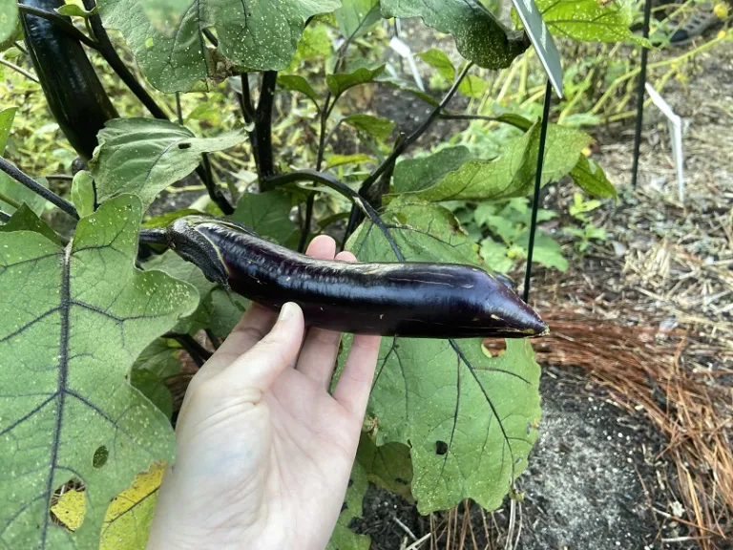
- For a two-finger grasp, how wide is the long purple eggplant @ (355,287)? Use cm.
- 3.1 centimeters.
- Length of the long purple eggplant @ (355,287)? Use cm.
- 17.6 centimeters.
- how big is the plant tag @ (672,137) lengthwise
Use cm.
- 11.3 centimeters.
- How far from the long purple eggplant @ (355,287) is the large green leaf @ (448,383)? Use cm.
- 11.8 centimeters.
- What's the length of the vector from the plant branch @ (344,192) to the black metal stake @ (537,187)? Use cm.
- 10.9 centimeters.
